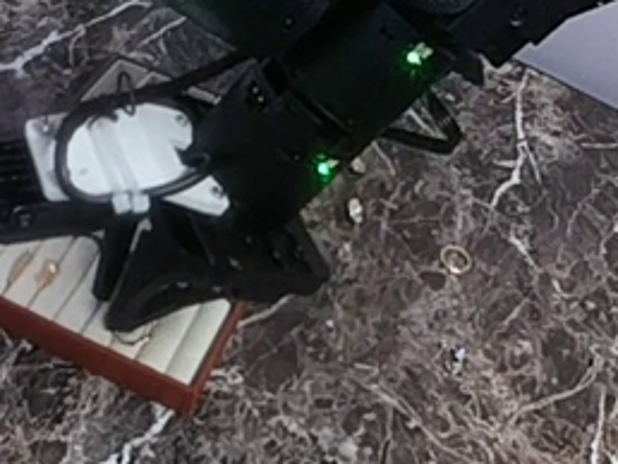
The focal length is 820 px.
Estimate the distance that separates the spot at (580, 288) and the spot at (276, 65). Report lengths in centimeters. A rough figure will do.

30 centimeters

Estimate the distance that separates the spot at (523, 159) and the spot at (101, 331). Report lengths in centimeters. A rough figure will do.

35 centimeters

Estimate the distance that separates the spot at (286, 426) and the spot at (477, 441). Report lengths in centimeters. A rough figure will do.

10 centimeters

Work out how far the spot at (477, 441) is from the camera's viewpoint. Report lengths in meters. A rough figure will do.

0.42 meters

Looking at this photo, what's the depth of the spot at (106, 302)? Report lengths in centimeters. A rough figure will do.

40 centimeters

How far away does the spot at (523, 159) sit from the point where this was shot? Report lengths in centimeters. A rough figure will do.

60 centimeters

